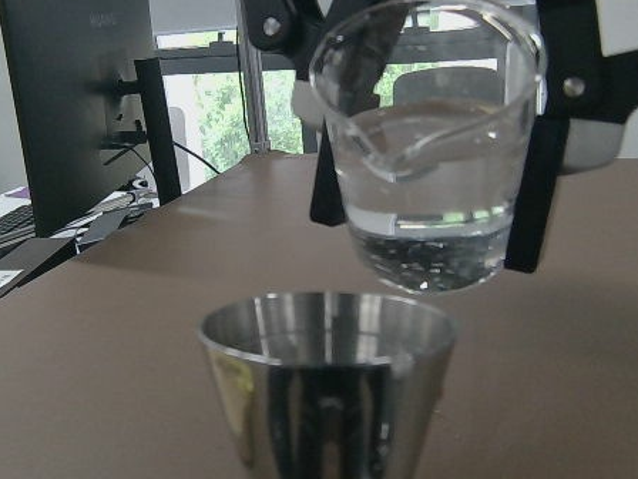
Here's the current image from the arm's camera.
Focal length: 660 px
Can you measure point column 231, row 265 to point column 362, row 66? Answer in millimeters.
664 mm

What's the distance from my viewpoint to point column 362, row 66? Answer in millimeters.
163 mm

What's the distance between point column 126, row 50 and point column 136, row 33? Answer in millimeters.
78 mm

distance from camera to point column 231, row 265? Answer in millimeters.
811 mm

Checking: how far is point column 136, row 33 from my camera right now? Answer in millimeters.
1189 mm

Measure how much further back point column 126, row 114 is relative to point column 284, row 260. Answer in millimeters.
299 mm

